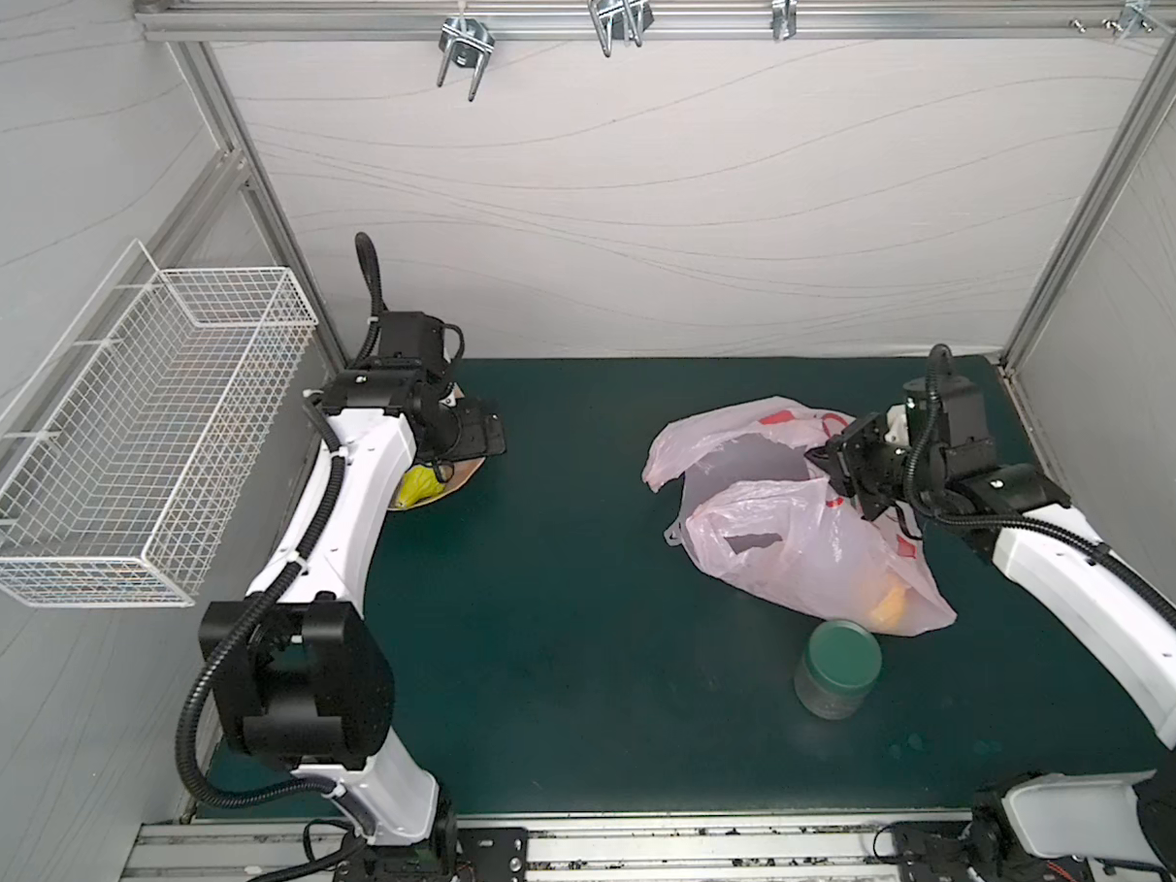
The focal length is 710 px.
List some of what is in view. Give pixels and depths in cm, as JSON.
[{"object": "clear jar green lid", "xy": [833, 683], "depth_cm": 77.7}]
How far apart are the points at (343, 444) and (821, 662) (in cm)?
55.0
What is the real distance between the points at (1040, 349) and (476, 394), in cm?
95.8
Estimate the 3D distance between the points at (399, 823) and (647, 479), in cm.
49.9
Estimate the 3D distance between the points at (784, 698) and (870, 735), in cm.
10.8
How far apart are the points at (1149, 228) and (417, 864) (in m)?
1.16
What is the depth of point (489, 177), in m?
1.01
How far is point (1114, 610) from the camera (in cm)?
48.8
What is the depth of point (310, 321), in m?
0.82
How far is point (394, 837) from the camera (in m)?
0.62
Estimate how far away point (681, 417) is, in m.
1.00
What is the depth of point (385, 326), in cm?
67.9
